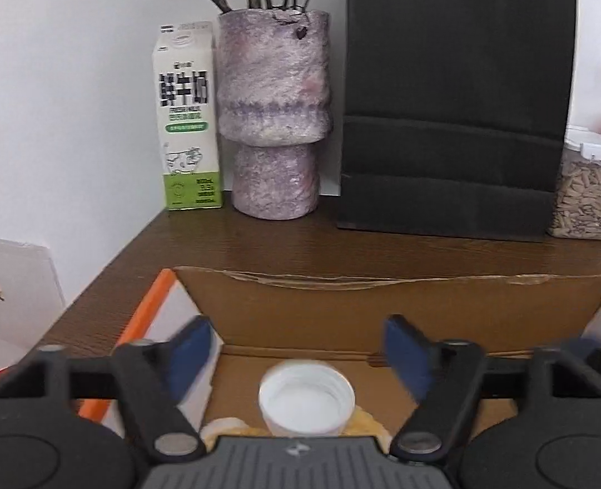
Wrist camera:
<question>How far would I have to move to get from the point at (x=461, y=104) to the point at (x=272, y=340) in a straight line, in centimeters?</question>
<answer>Around 30.6 centimeters.</answer>
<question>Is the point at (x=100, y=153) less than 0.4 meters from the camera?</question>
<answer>no</answer>
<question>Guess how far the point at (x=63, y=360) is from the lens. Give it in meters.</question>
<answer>It's roughly 0.085 meters from the lens.</answer>
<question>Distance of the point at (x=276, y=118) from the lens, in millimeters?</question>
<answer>421 millimeters.</answer>
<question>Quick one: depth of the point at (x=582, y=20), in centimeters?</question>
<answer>Its depth is about 40.2 centimeters.</answer>
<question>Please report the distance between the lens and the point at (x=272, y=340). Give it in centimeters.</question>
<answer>The depth is 28.4 centimeters.</answer>
